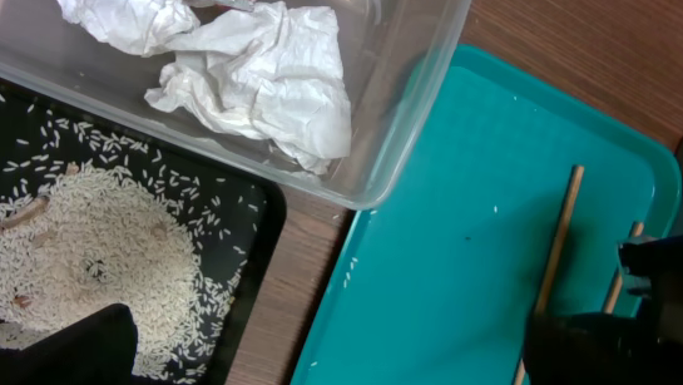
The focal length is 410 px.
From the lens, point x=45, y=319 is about 28.1 centimetres away.
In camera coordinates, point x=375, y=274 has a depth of 34.2 centimetres.
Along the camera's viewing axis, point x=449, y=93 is 33.9 centimetres out.
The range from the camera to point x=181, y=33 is 24.4 centimetres.
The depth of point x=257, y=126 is 26.6 centimetres.
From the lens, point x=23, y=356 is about 6.6 centimetres away.
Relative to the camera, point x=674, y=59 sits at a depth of 39.8 centimetres.
